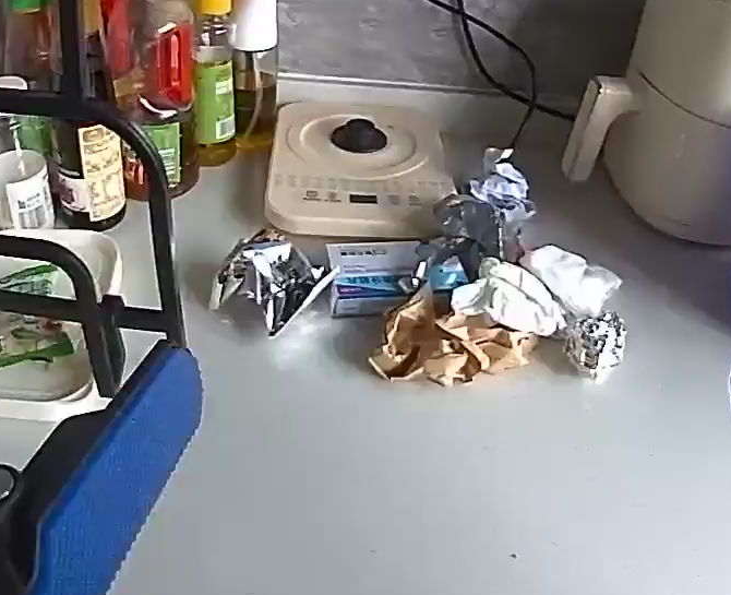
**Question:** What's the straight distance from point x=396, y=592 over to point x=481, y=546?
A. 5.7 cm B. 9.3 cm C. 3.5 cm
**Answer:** A

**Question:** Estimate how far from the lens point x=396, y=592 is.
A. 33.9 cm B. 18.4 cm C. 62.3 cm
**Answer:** A

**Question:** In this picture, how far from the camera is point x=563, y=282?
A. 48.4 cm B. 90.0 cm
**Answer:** A

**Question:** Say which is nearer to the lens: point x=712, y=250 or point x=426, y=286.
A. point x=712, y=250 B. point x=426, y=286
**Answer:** B

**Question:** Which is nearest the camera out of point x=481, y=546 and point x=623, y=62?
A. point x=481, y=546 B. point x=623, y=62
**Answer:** A

